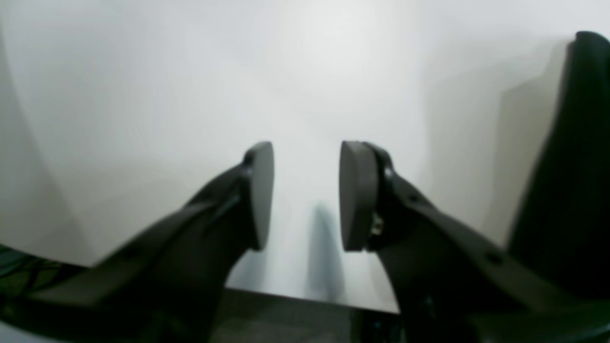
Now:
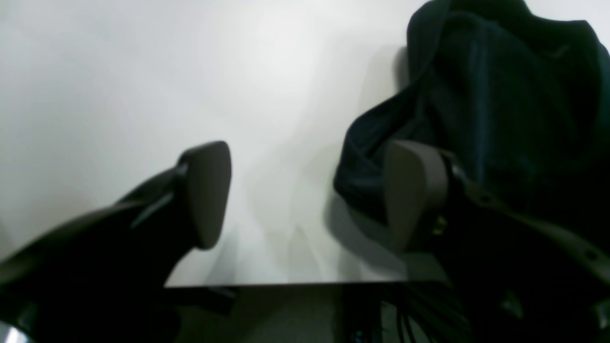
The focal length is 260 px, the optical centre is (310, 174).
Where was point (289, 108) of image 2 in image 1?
[377, 117]
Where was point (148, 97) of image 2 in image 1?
[227, 88]
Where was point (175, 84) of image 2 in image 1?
[256, 76]
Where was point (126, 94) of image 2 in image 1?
[204, 82]
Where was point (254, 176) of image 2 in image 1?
[328, 188]
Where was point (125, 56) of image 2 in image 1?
[207, 40]
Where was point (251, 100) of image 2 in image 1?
[336, 103]
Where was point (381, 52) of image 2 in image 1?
[497, 59]
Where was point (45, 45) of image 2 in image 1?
[128, 20]
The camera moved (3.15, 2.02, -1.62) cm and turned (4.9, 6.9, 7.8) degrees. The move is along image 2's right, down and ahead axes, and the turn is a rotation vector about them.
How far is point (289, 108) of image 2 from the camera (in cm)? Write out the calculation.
Same point in image 1: (377, 117)
Lens distortion: small
Corrected for the turn = (377, 117) rotated by (-4.9, -6.9, -7.8) degrees = (337, 135)
Disparity in x = 337 - 289 = 48 px
Pixels from centre = 337 - 310 = 27 px
Depth = (focal length × move right - pixels from centre × move ahead) / disparity = (260 × 3.15 - 27 × (-1.62)) / 48 = (819 - (-43.74)) / 48 = 862.74 / 48 = 18.0 cm
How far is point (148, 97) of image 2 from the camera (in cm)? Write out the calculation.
Same point in image 1: (227, 88)
Lens distortion: small
Corrected for the turn = (227, 88) rotated by (-4.9, -6.9, -7.8) degrees = (183, 123)
Disparity in x = 183 - 148 = 35 px
Pixels from centre = 183 - 310 = -127 px
Depth = (focal length × move right - pixels from centre × move ahead) / disparity = (260 × 3.15 - (-127) × (-1.62)) / 35 = (819 - 205.74) / 35 = 613.26 / 35 = 17.5 cm
